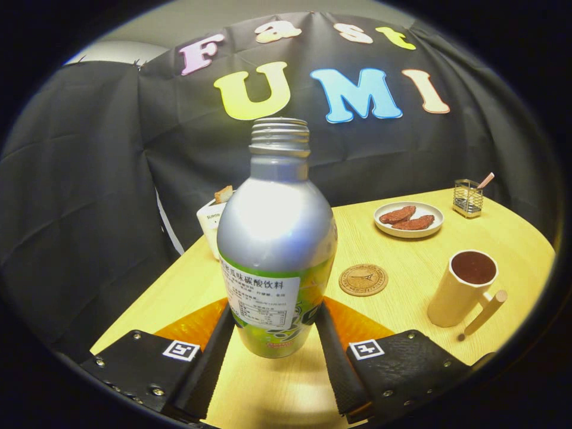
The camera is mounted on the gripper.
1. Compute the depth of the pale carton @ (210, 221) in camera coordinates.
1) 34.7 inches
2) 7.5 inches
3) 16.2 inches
3)
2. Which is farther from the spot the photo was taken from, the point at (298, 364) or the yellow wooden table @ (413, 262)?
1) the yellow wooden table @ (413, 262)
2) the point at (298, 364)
1)
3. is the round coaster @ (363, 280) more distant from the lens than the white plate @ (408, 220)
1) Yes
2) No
2)
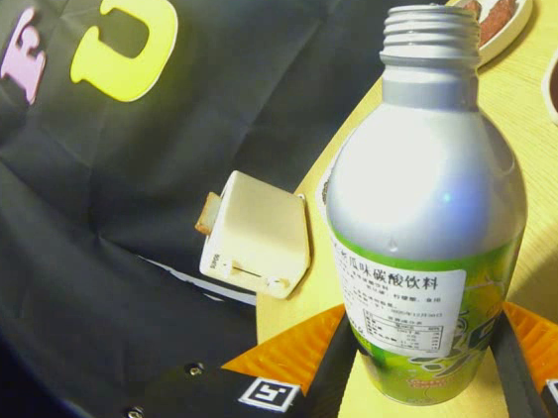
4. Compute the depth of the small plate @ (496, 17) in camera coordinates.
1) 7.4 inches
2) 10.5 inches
2)
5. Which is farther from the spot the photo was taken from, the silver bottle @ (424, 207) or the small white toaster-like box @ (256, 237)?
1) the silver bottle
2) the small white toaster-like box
2)
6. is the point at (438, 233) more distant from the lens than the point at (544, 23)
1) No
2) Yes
1)
